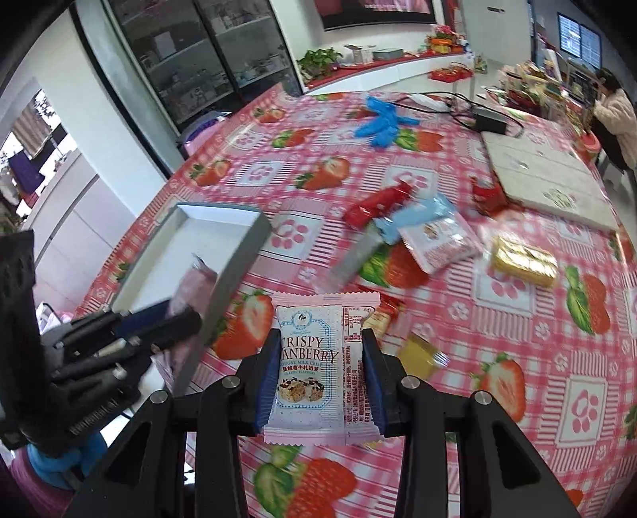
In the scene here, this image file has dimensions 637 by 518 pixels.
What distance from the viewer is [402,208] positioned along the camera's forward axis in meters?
0.259

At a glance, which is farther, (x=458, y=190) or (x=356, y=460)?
(x=458, y=190)

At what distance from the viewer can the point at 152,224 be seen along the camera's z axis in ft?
1.189

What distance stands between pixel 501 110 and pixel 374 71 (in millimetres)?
1858

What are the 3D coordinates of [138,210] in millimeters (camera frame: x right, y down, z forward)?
(-975, -331, 1018)

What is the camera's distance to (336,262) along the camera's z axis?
0.257 metres

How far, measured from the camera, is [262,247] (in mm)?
293

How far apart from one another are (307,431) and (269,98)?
0.709m

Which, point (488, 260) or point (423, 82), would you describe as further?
point (423, 82)

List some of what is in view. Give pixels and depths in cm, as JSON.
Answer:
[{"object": "cranberry packet", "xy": [314, 366], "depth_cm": 10.0}, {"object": "tablecloth", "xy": [517, 319], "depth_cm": 17.3}]

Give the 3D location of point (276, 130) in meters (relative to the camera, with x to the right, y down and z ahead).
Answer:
(-0.104, -0.327, 0.491)

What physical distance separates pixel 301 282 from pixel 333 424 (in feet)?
0.572

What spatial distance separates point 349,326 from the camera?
0.110 m

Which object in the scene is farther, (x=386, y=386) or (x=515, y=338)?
(x=515, y=338)

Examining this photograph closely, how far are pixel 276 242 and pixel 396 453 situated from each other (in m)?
0.255

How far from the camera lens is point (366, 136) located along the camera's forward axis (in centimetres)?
37.6

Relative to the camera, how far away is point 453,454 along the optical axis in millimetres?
134

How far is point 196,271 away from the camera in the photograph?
16.8cm
